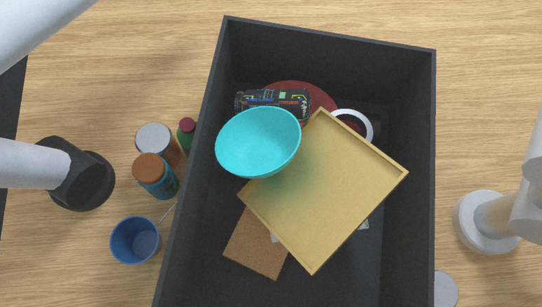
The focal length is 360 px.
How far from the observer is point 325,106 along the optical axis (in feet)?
2.507

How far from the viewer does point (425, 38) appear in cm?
95.3

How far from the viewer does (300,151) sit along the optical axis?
67.7 centimetres

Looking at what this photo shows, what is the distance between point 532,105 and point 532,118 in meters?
0.037

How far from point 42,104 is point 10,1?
48.2cm

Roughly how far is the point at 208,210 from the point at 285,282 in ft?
0.716

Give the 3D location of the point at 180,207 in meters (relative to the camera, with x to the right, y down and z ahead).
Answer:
(-0.139, 0.083, 0.554)

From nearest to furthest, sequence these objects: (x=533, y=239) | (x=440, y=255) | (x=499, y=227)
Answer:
1. (x=533, y=239)
2. (x=499, y=227)
3. (x=440, y=255)

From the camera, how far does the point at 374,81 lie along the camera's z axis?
79.1 centimetres

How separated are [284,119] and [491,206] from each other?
44.2cm

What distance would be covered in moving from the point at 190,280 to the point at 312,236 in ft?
0.922

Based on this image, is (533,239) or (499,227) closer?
(533,239)

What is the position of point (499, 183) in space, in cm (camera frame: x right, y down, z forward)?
(52.1, 6.7, 82.8)

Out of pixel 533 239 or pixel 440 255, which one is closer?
pixel 533 239

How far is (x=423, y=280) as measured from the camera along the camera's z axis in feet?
1.811

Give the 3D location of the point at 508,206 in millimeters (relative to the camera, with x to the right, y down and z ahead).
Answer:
(431, 95, 658)

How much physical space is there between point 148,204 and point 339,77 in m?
0.494

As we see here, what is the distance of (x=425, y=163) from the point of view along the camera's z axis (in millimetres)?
616

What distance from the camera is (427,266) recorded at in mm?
546

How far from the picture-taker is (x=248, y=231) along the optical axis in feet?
2.300

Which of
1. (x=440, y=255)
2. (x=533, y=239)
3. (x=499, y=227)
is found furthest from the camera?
(x=440, y=255)

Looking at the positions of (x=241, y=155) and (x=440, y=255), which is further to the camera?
(x=440, y=255)

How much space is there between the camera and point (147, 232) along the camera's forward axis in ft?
2.456
